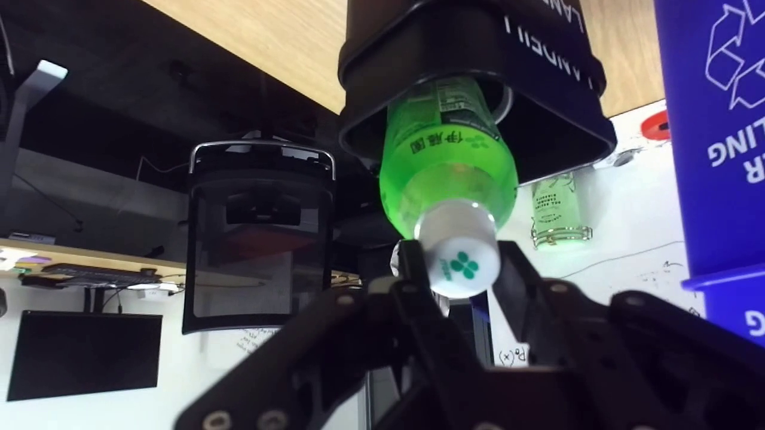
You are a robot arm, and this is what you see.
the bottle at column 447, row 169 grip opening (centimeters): 6
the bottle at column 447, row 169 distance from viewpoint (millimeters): 180
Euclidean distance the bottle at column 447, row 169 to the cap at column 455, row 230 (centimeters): 4
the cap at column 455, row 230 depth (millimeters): 155
